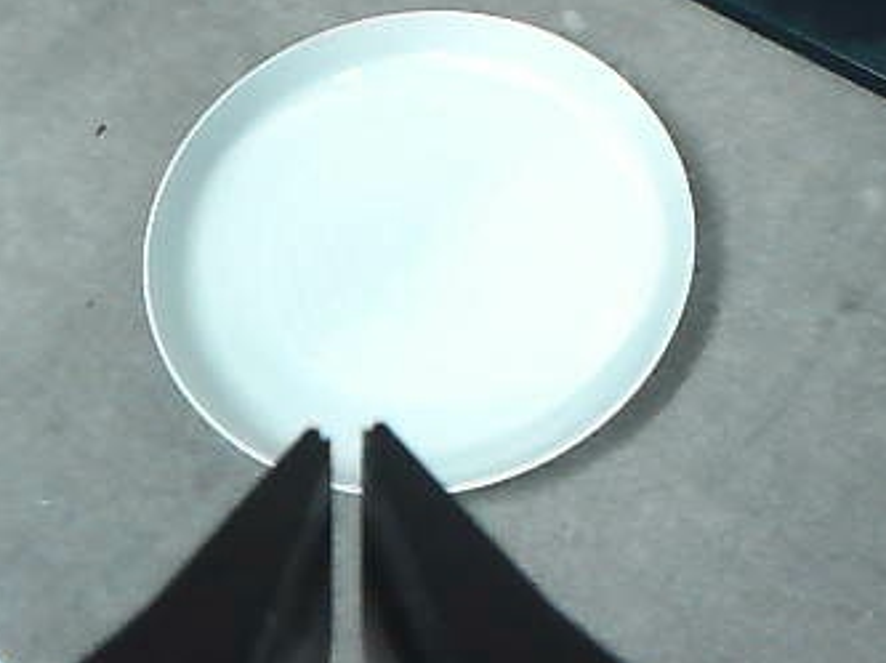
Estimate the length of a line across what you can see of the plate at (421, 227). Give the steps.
Actual size ≈ 18.5 cm
Edge pixels: (145, 250), (693, 250)
Size in the image = 693 - 145 = 548 px
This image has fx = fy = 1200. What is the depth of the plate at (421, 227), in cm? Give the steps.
Distance from the camera = focal length · actual size / size in the image = 1200 · 18.5 / 548 = 40.5 cm
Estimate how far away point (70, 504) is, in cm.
39.2
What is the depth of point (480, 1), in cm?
47.2
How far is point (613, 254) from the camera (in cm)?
40.0
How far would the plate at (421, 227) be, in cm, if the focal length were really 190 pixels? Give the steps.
Distance from the camera = focal length · actual size / size in the image = 190 · 18.5 / 548 = 6.4 cm
